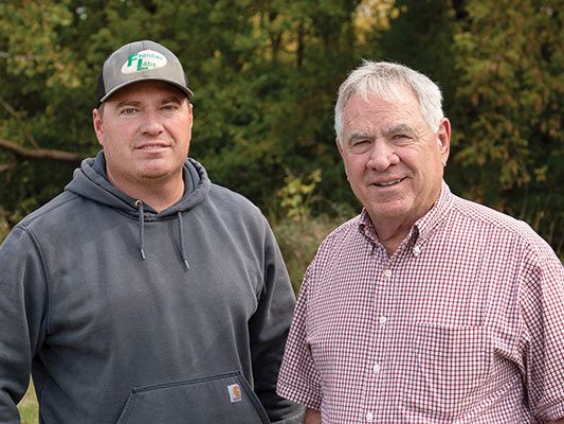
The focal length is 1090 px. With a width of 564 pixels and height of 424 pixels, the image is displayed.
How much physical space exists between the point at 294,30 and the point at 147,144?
36.9 ft

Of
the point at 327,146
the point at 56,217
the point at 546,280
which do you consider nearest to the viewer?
the point at 546,280

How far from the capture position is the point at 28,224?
332cm

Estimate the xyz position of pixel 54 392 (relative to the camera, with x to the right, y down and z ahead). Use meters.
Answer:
(-0.70, 0.56, 3.38)

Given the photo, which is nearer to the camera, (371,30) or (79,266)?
(79,266)

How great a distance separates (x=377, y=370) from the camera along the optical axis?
300 centimetres

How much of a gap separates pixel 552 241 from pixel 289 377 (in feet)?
31.3

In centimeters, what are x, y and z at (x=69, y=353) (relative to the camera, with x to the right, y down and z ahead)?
(-65, 43, 332)

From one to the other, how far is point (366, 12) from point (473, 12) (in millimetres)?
3031

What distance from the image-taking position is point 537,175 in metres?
13.1

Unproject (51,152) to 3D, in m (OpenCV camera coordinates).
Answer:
(-3.16, -0.82, 14.97)

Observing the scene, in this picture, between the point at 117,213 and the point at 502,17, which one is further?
the point at 502,17

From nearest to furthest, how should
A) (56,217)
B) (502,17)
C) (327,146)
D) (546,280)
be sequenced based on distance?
(546,280) < (56,217) < (502,17) < (327,146)

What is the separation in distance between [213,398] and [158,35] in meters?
11.3

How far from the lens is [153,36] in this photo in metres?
14.1

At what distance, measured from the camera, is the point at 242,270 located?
11.8 feet

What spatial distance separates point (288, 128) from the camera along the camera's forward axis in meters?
13.8

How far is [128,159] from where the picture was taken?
3.38m

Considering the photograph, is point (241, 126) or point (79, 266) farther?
point (241, 126)

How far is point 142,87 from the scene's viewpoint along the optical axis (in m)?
3.41

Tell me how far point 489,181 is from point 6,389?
33.3 feet

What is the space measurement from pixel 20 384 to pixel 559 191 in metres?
10.7

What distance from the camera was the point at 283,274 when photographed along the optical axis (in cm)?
385
